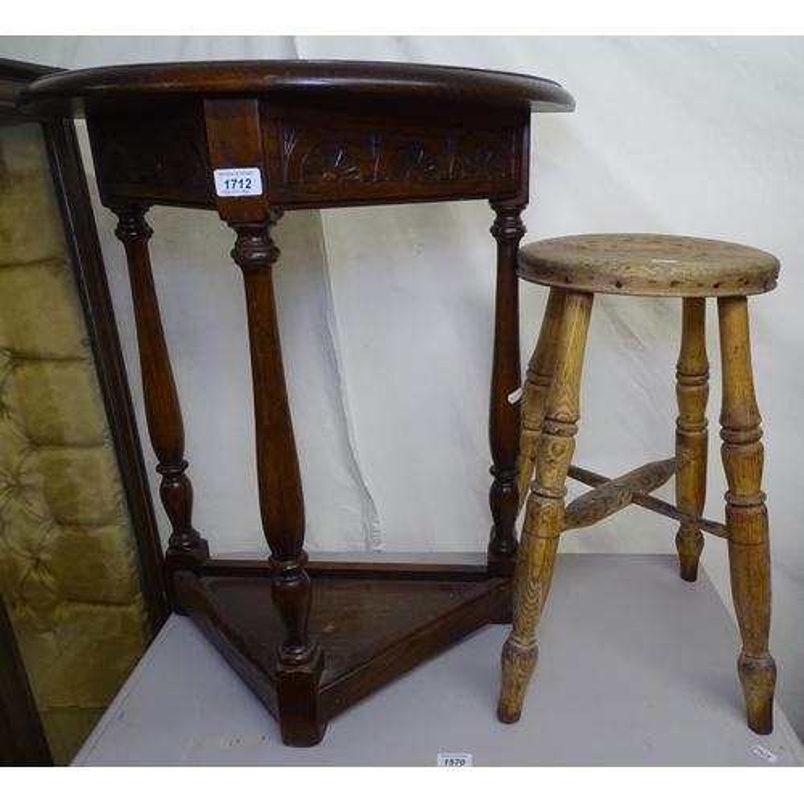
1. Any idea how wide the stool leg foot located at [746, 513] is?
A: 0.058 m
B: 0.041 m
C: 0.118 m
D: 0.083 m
B
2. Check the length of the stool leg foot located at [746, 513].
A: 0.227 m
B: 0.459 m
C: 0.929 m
B
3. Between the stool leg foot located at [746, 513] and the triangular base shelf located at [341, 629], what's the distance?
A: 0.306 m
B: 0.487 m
B
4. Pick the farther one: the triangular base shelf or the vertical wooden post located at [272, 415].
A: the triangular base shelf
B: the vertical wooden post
A
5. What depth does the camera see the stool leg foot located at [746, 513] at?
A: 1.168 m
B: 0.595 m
A
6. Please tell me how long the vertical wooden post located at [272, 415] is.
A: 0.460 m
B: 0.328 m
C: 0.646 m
C
